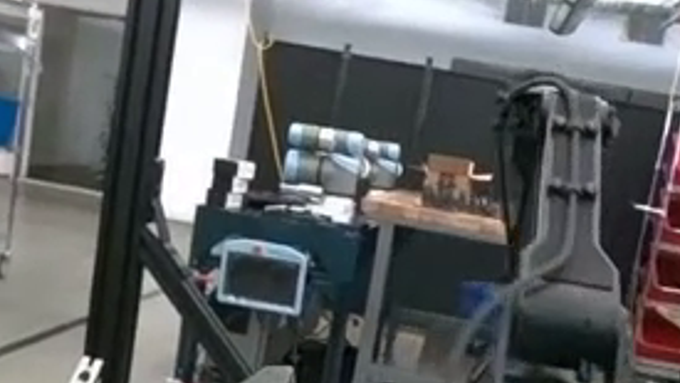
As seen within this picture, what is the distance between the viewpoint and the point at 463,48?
5.007m

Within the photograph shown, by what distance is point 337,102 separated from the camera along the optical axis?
477.5 centimetres

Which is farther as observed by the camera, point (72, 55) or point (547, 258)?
point (72, 55)

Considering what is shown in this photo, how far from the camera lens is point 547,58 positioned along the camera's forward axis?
4931 mm

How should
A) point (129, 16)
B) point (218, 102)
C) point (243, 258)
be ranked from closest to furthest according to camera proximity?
point (129, 16)
point (243, 258)
point (218, 102)

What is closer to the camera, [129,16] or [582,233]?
[582,233]

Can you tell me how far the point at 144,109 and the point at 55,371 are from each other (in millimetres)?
2978

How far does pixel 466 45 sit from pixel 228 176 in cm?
258.9

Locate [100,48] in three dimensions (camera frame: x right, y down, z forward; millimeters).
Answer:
(-1440, -856, 4990)

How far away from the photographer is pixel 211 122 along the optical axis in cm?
498.1

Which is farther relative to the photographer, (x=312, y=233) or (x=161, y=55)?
(x=312, y=233)

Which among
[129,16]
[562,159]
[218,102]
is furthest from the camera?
[218,102]

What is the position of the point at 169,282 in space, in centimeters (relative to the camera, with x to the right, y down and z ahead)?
(-14.9, 8.1, 70.8)

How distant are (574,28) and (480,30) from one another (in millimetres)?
569

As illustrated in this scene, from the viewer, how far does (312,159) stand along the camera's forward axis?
2.824 m

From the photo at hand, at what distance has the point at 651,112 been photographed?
13.425 feet

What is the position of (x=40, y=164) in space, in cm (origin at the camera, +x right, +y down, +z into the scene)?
(-180.8, -15.7, 497.2)

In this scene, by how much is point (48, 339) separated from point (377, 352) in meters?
1.656

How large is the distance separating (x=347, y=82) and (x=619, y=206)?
5.634ft

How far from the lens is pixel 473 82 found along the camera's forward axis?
468.5 centimetres

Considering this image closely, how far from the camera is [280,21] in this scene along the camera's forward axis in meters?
5.160

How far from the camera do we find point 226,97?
4.997 metres

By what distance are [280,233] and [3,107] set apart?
8.961 ft
